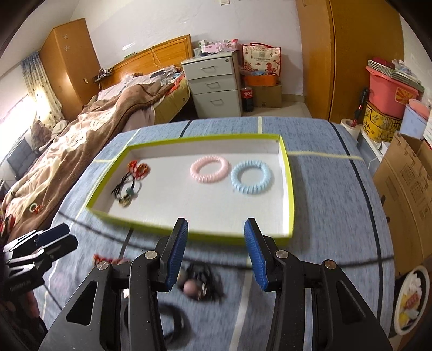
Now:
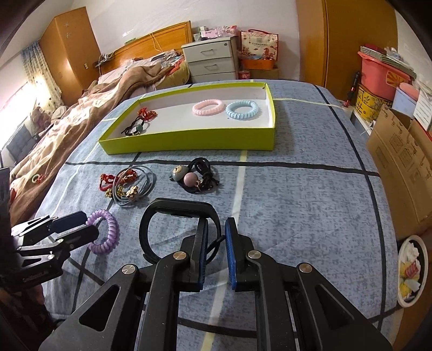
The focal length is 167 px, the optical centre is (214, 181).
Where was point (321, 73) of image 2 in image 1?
[328, 91]
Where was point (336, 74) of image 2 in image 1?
[343, 92]
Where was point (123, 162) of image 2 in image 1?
[116, 238]
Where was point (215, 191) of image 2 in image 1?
[218, 301]
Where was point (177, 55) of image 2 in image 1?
[177, 71]
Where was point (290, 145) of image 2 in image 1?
[305, 238]
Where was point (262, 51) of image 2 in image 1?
[265, 66]
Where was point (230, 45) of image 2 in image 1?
[232, 61]
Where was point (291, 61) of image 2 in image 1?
[294, 76]
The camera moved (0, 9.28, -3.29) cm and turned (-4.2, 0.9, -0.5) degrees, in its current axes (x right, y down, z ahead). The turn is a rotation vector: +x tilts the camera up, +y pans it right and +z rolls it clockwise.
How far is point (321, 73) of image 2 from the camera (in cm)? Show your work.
In image 1: (328, 91)
Lens distortion: too large to triangulate
Estimated depth ~ 67.4 cm
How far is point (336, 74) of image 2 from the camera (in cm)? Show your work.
In image 1: (343, 92)
Lens distortion: too large to triangulate
Estimated depth ~ 60.8 cm
